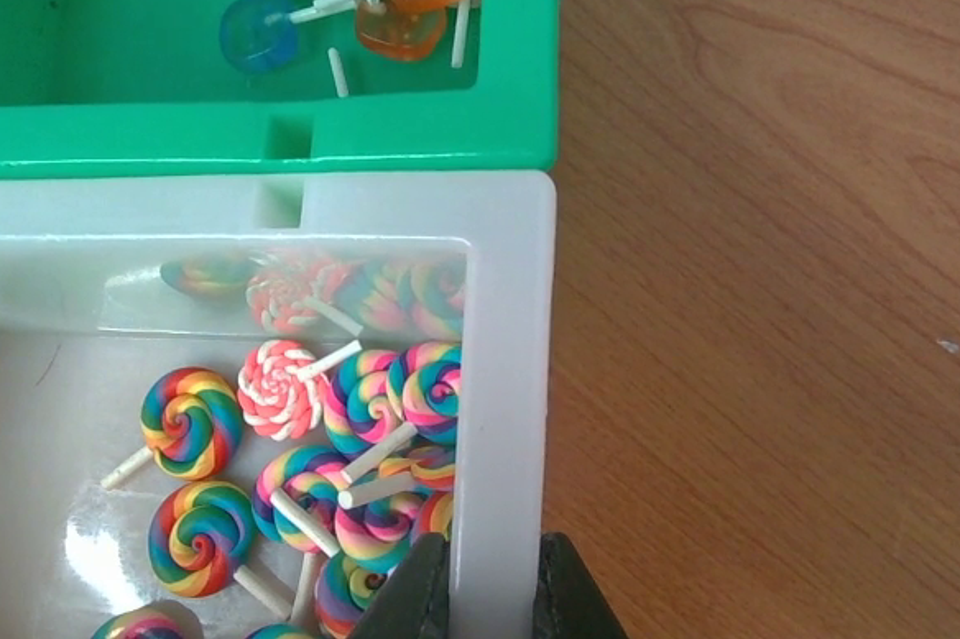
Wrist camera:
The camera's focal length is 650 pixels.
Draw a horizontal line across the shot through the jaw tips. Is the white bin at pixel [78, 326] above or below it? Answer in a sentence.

In the shot, the white bin at pixel [78, 326] is above the jaw tips.

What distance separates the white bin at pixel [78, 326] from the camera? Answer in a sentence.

It's roughly 0.16 m from the lens.

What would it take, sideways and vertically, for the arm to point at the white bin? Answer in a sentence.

0.11 m to the left and 0.01 m up should do it.

